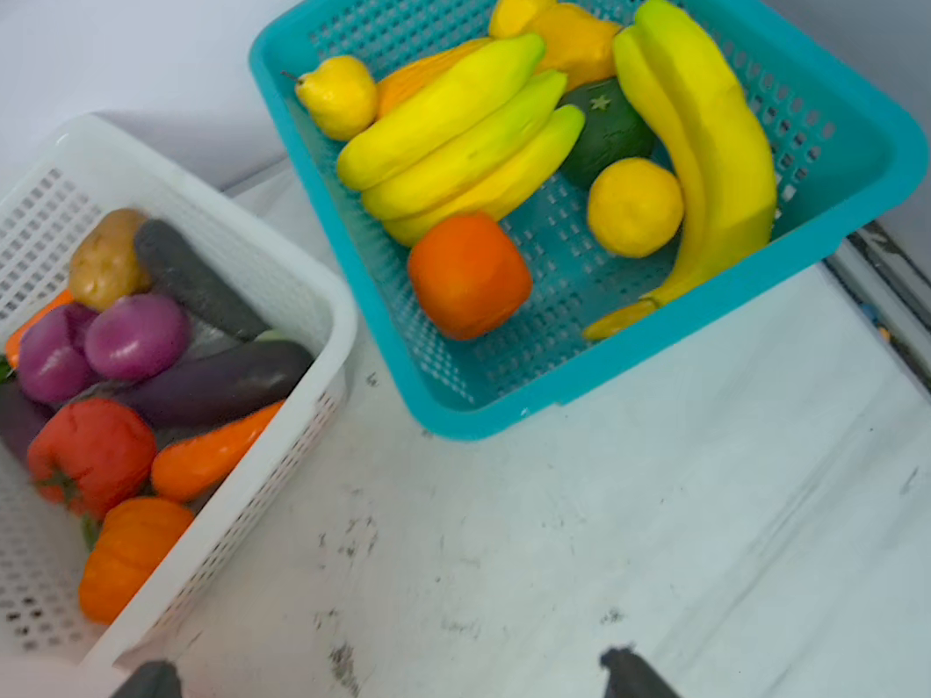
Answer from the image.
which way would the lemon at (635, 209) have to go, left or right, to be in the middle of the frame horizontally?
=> left
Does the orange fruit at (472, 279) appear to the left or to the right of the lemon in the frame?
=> left
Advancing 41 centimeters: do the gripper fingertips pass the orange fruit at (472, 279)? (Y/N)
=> Y
